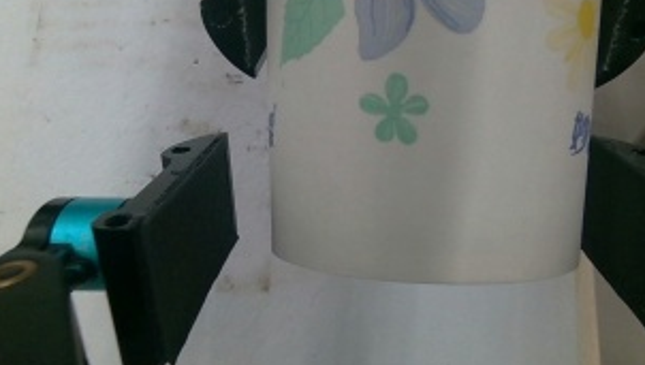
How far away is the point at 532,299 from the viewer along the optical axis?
0.20 meters

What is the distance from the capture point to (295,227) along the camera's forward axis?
0.211 ft

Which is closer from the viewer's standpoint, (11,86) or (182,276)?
(182,276)

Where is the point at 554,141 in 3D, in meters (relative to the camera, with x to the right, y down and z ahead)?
(0.029, -0.005, 0.056)

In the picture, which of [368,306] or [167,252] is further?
[368,306]

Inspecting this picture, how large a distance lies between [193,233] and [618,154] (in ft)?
0.25

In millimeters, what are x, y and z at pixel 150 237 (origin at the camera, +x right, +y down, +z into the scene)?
(-24, 8, 69)

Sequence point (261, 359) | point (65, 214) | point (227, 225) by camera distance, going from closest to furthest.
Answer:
1. point (65, 214)
2. point (227, 225)
3. point (261, 359)

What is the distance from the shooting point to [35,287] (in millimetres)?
62

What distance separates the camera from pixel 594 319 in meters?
0.20

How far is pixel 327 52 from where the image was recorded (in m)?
0.06

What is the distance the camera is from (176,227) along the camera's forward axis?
0.252ft

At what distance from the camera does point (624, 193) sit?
0.07m

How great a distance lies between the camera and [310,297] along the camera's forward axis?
20.9 cm

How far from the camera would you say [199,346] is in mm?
208

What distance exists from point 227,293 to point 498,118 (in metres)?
0.18

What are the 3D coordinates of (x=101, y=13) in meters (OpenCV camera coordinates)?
(-0.109, -0.084, 0.235)

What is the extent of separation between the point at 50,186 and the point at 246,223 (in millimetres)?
91

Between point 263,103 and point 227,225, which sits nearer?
point 227,225

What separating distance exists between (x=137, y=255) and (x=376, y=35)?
0.144 ft

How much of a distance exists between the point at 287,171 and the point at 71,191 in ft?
0.62

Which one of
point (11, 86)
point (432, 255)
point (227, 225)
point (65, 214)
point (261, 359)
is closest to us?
point (432, 255)

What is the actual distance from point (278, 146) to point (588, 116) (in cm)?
4.3
